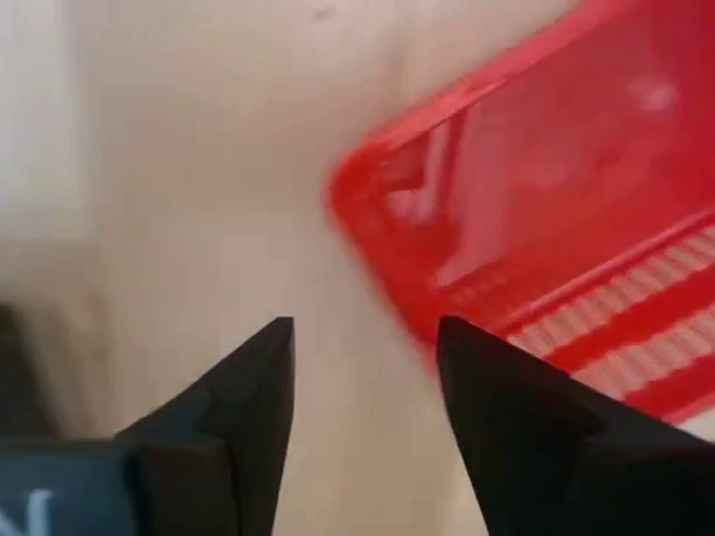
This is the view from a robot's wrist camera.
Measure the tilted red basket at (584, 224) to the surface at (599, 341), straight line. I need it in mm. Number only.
40
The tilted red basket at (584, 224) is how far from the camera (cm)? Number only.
16.9
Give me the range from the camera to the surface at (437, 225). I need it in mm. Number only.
163
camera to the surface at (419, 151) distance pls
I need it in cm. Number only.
15.4
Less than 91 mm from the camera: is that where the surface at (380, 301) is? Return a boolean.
false
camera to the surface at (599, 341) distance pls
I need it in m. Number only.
0.171
